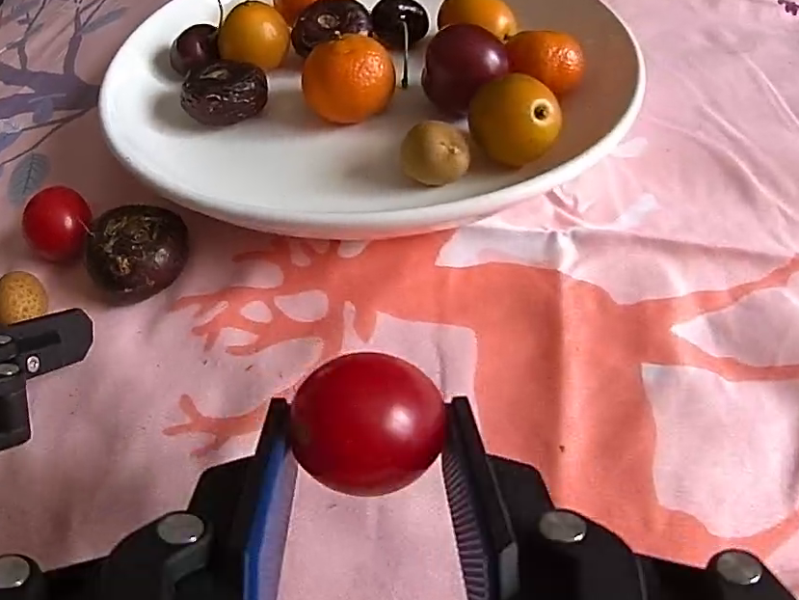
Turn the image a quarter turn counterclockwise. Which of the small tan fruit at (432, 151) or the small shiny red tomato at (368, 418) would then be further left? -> The small tan fruit
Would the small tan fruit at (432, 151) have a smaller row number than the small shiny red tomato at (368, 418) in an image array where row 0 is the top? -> Yes
